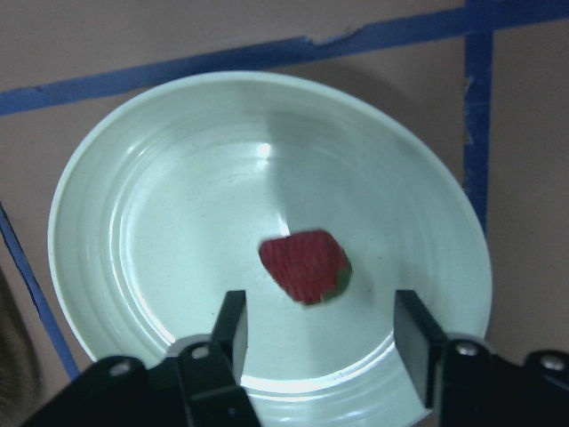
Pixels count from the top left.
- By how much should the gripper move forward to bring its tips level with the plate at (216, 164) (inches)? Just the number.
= 1.3
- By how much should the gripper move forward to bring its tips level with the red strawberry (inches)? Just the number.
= 1.0
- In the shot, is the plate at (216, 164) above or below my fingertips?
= above
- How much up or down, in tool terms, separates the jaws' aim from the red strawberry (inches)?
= 0.4 up
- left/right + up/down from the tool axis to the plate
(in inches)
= 1.8 to the left and 2.1 up
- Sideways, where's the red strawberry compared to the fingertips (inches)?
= 0.2 to the left
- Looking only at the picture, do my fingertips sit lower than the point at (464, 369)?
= no
